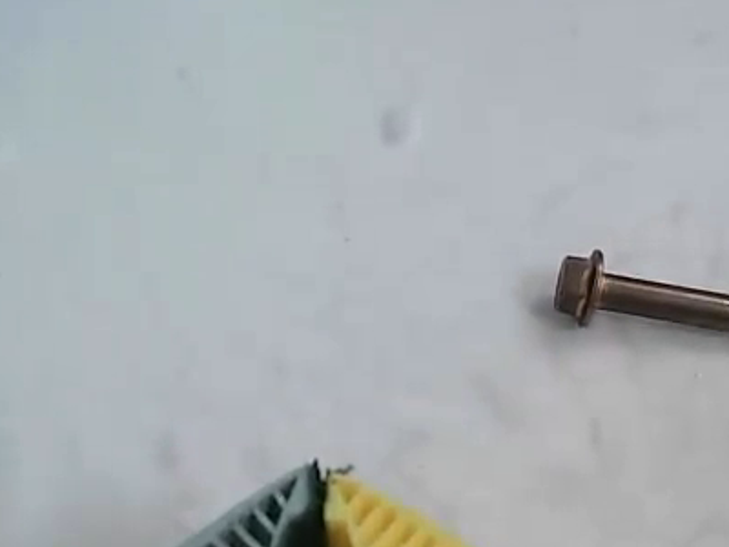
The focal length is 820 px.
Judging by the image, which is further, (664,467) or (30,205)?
(30,205)

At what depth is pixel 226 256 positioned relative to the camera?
0.778 ft

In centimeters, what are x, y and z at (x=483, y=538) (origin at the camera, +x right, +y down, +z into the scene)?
(2.6, 5.8, 17.7)

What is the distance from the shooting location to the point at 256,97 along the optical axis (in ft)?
0.898

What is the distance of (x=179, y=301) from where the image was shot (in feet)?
0.756

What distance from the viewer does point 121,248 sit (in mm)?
245

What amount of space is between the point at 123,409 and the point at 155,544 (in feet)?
0.128

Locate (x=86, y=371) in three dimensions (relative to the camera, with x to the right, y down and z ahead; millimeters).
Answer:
(-74, 26, 220)

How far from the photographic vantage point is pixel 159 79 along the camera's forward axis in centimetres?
28.8

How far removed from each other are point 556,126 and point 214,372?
0.404ft

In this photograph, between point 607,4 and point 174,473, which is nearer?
point 174,473

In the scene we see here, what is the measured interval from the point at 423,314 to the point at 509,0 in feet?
0.427

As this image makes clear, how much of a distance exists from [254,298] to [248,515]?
11.6 centimetres

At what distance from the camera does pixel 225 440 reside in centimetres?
20.2

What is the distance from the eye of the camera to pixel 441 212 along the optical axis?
233 millimetres

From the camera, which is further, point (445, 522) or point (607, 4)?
point (607, 4)

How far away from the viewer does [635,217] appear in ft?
0.732

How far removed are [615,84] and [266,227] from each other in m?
0.114

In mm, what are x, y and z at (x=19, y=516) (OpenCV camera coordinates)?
(-83, 59, 196)

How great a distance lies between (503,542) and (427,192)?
0.104 metres

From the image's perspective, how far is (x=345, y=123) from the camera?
260mm
